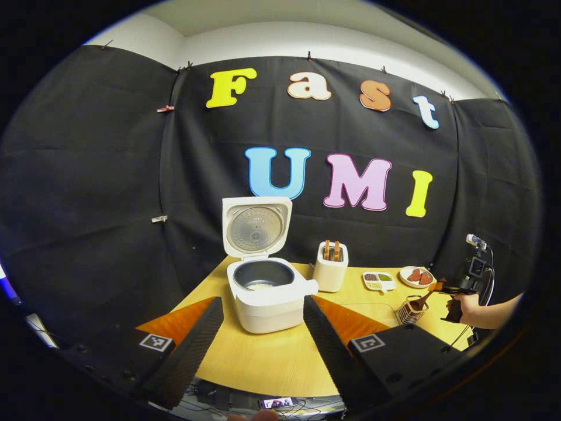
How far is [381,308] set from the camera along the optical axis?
0.563 m

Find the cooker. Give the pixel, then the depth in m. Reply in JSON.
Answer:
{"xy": [269, 292], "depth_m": 0.459}

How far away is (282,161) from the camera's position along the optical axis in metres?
0.903

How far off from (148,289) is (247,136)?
111.3 centimetres

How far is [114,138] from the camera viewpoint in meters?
0.547

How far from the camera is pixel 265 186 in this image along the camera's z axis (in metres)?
0.934

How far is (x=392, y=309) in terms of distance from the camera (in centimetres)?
54.3

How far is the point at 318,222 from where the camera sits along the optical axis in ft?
3.109

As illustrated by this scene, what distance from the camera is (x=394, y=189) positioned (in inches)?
34.56

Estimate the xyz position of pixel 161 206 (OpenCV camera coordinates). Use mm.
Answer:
(-688, -29, 929)

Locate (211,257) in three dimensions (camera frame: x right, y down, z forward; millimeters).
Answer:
(-412, 322, 1033)

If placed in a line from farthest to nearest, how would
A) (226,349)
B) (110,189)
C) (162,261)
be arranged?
1. (162,261)
2. (110,189)
3. (226,349)

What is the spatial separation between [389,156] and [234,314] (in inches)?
42.77

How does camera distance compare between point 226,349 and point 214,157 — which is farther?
point 214,157

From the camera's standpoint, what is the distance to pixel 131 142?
25.79 inches

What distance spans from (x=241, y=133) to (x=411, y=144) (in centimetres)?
96.0

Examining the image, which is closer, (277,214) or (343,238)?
(277,214)

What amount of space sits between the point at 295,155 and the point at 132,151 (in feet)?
2.768
